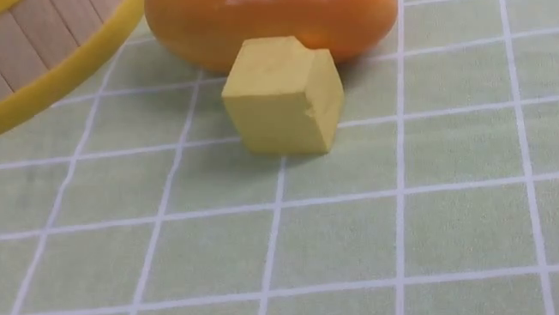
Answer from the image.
distance from camera to pixel column 265, row 88? Roughly is fine. Reply in plain English.
Answer: I'd estimate 11 inches.
how far away is pixel column 373, row 3 from the camera in this shot
Roughly is fine. Reply in plain English.
Answer: Roughly 12 inches.
Find which of pixel column 22, row 46 and pixel column 324, row 86 lies farther from the camera. Reply in plain English.
Answer: Pixel column 22, row 46 is deeper.
